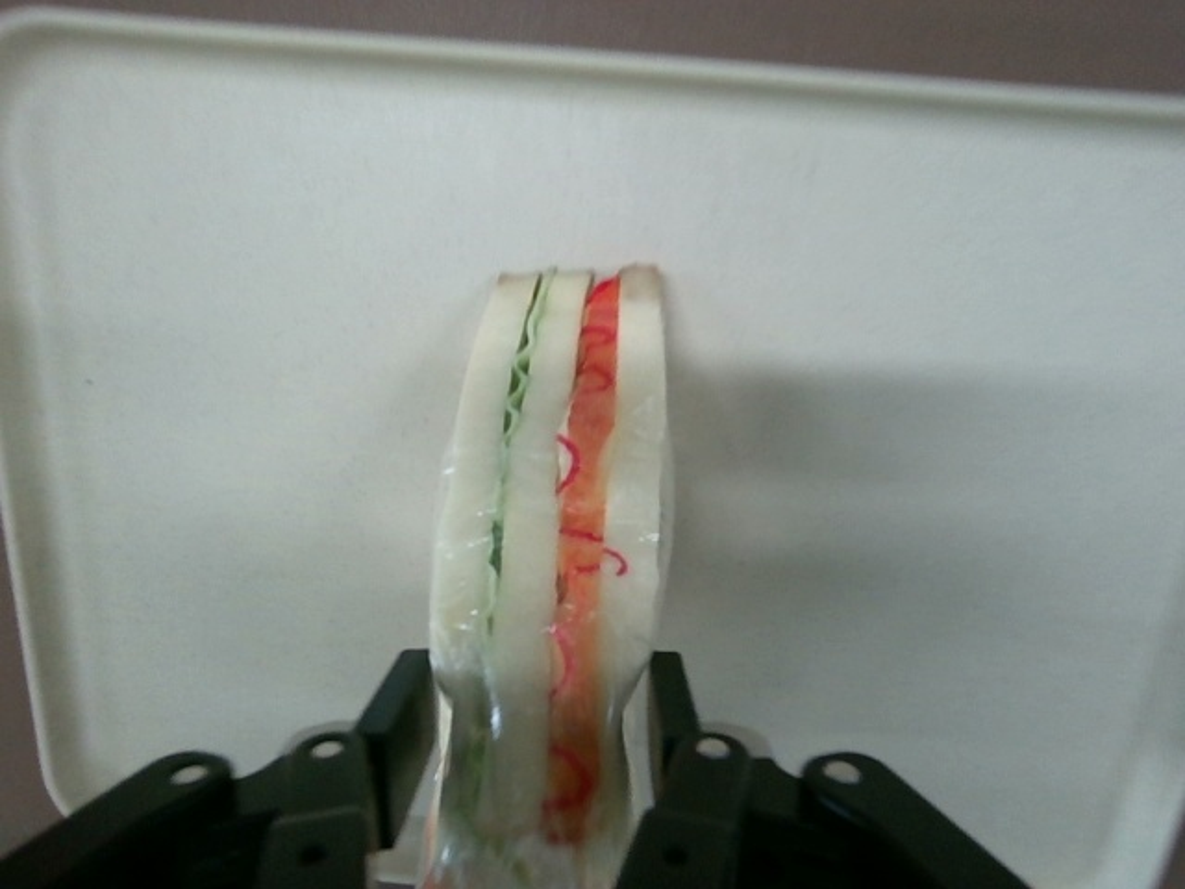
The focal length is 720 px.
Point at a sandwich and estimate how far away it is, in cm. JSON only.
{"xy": [554, 517], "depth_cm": 15.0}
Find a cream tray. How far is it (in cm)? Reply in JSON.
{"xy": [928, 276], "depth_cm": 20.1}
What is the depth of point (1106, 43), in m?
0.18
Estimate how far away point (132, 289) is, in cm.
21.0
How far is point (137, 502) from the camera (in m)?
0.23
